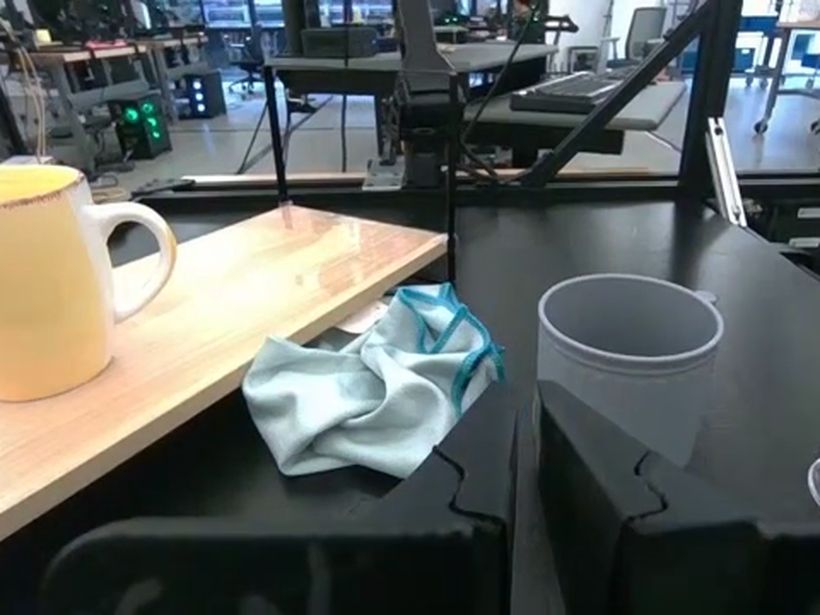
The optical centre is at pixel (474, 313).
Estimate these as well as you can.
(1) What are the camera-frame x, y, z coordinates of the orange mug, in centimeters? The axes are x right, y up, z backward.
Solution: (-21.1, 0.0, -25.6)
